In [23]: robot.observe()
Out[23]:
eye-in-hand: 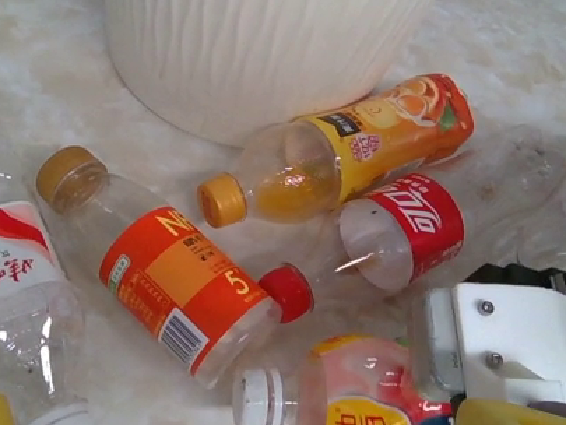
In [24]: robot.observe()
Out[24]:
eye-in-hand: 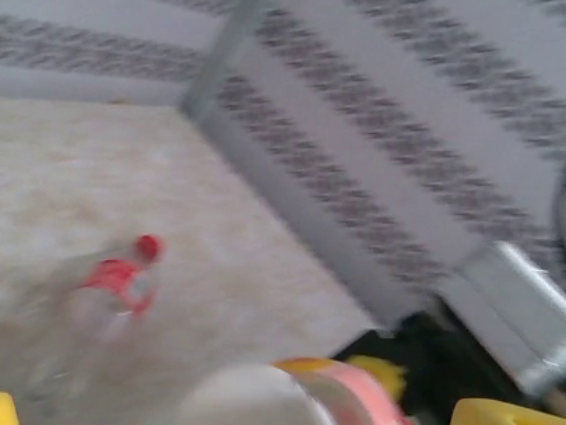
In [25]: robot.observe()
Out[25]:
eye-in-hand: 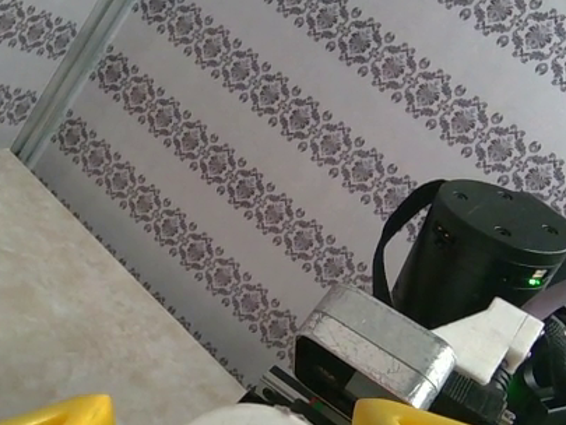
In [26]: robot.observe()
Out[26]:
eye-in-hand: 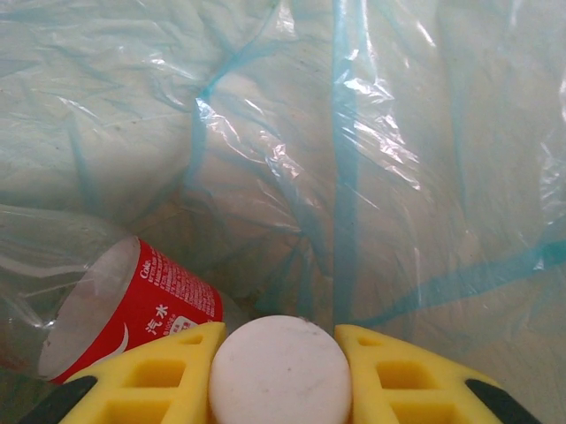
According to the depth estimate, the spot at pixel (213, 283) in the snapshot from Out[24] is 656 mm from the camera.
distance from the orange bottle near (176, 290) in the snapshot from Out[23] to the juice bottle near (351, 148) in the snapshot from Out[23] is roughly 145 mm
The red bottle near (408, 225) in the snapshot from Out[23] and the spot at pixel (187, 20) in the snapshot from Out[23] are 171 mm apart.
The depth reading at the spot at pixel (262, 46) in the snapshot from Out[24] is 938 mm.
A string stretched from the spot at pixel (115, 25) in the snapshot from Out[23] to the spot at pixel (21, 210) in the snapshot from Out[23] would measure 158 mm.
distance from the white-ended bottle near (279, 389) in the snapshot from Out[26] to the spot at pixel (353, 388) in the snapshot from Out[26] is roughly 14 mm
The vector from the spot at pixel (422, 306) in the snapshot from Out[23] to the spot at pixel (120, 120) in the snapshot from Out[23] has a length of 256 mm.
